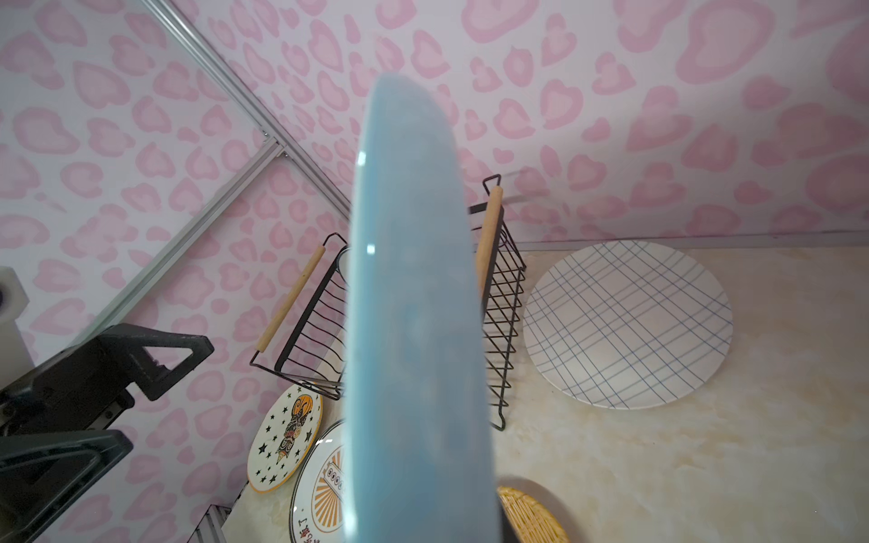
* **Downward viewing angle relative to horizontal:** 36°
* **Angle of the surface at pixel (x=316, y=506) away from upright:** 83°
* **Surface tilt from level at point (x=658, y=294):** 2°
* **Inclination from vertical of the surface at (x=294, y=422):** 86°
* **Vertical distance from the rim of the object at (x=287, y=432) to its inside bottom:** 12 millimeters
